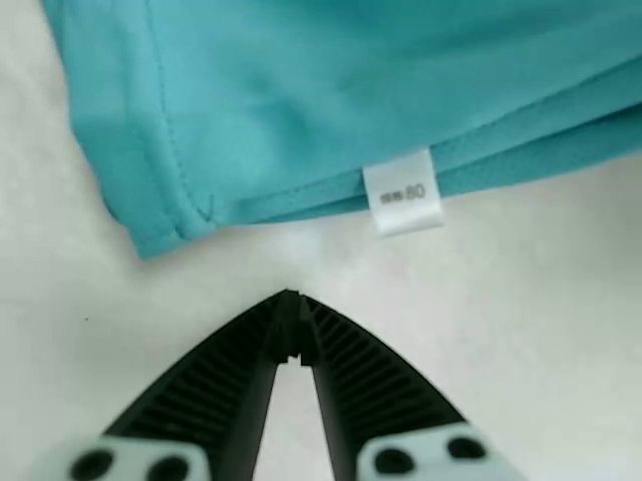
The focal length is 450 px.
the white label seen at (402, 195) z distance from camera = 10.6 cm
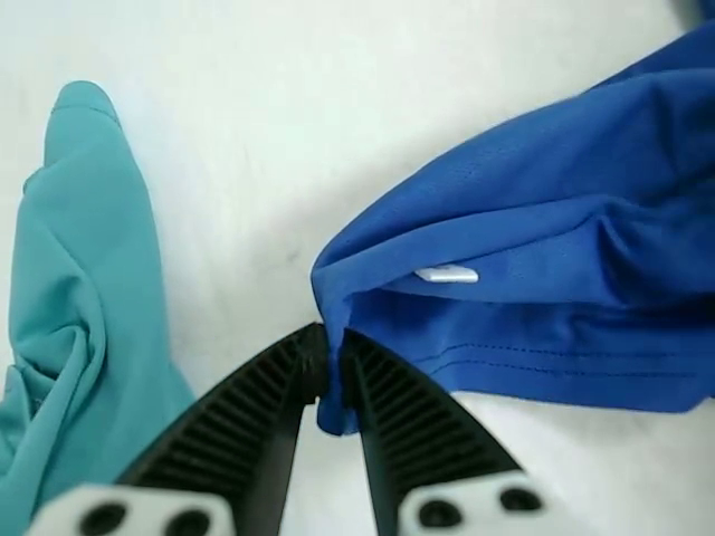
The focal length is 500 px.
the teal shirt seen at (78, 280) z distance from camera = 18.4 cm
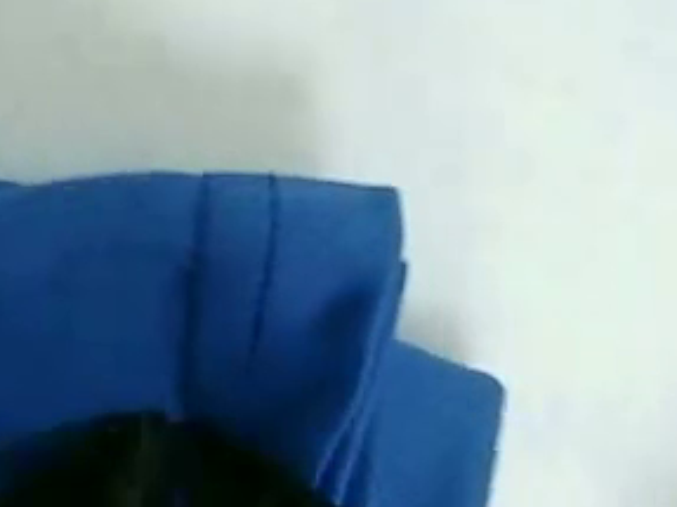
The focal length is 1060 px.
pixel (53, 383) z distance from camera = 11.9 cm
